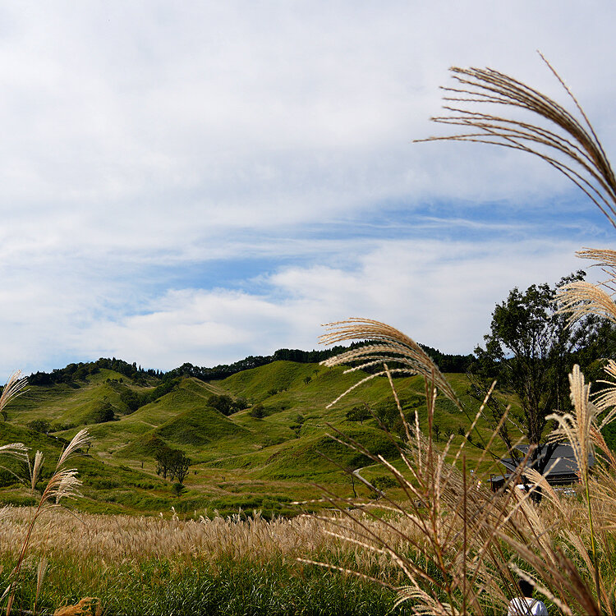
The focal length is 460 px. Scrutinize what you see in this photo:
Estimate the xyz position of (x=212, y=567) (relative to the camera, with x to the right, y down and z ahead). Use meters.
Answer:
(-1.12, 3.04, 5.41)

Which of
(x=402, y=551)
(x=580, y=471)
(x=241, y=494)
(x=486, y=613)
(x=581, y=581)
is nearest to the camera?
(x=581, y=581)

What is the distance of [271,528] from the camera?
6.64 metres

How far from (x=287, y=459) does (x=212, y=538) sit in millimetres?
69948

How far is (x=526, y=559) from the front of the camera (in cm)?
124

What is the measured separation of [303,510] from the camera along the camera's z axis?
8.75 feet

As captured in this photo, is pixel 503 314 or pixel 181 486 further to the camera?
pixel 181 486

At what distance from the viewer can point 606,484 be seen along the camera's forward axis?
305 centimetres

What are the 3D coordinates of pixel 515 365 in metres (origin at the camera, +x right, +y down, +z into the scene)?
(10.96, 3.02, 24.47)

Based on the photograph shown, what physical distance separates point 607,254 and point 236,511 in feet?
103

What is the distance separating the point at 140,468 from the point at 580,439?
274 ft

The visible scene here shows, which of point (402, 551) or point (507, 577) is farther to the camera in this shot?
point (402, 551)

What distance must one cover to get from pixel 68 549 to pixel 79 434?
12.5 feet

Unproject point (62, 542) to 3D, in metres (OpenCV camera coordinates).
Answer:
(-3.60, 3.44, 6.78)

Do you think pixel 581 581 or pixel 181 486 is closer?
pixel 581 581

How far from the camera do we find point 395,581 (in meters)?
5.16

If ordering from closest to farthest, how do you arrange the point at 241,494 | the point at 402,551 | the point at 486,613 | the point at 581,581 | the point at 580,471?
1. the point at 581,581
2. the point at 580,471
3. the point at 486,613
4. the point at 402,551
5. the point at 241,494

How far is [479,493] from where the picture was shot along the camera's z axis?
2.15m

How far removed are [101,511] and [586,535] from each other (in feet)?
111

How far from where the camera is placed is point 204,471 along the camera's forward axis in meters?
77.8

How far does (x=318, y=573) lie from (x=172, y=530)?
9.89ft

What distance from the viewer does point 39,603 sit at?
15.3 ft

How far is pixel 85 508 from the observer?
31875 mm
